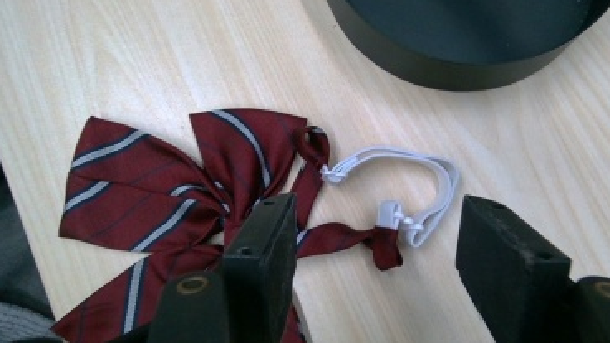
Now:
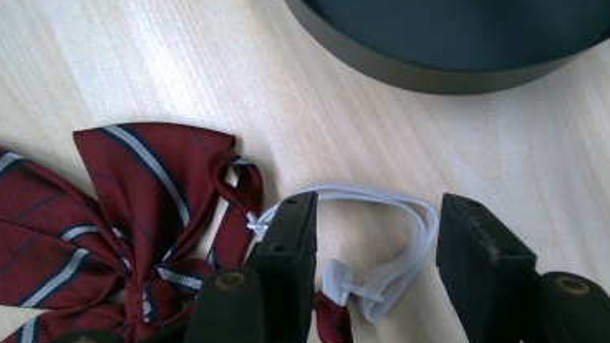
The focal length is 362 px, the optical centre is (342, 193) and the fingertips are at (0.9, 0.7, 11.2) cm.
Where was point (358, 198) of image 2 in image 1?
[398, 156]
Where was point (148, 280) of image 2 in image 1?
[243, 219]
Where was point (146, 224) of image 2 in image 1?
[244, 178]
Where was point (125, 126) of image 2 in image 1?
[228, 111]
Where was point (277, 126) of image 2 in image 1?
[337, 113]
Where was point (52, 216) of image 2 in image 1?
[163, 178]
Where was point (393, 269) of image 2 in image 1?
[429, 207]
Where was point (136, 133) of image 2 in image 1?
[237, 115]
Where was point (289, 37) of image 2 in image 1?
[345, 53]
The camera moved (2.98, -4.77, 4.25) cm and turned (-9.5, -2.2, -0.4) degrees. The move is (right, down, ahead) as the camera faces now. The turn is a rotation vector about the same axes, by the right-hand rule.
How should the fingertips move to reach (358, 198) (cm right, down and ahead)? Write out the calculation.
In image 1: (398, 156)
Lens distortion: small
With the camera's turn undone = (398, 156) rotated by (9.5, 2.2, 0.4) degrees = (415, 94)
Parallax in y = 94 - 198 = -104 px
Pixels from centre = 94 - 193 = -99 px
Depth = (focal length × move down - pixels from centre × move ahead) / parallax = (362 × (-4.77) - (-99) × 4.25) / (-104) = (-1726.74 - (-420.75)) / (-104) = -1305.99 / (-104) = 12.6 cm
Right of the camera = (x - centre x) × depth / focal length = (358 - 342) × 12.6 / 362 = 0.6 cm
Down from the camera = (y - centre y) × depth / focal length = (198 - 193) × 12.6 / 362 = 0.2 cm
From the fingertips = (right, down, depth) - fingertips = (0.6, 0.2, 12.6) - (0.9, 0.7, 11.2) = (-0.3, -0.5, 1.4) cm
Between the fingers? maybe
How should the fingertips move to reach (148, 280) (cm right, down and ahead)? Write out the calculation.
In image 1: (243, 219)
Lens distortion: small
With the camera's turn undone = (243, 219) rotated by (9.5, 2.2, 0.4) degrees = (258, 158)
Parallax in y = 158 - 280 = -122 px
Pixels from centre = 158 - 193 = -35 px
Depth = (focal length × move down - pixels from centre × move ahead) / parallax = (362 × (-4.77) - (-35) × 4.25) / (-122) = (-1726.74 - (-148.75)) / (-122) = -1577.99 / (-122) = 12.9 cm
Right of the camera = (x - centre x) × depth / focal length = (148 - 342) × 12.9 / 362 = -6.9 cm
Down from the camera = (y - centre y) × depth / focal length = (280 - 193) × 12.9 / 362 = 3.1 cm
From the fingertips = (right, down, depth) - fingertips = (-6.9, 3.1, 12.9) - (0.9, 0.7, 11.2) = (-7.8, 2.4, 1.7) cm
Between the fingers? no
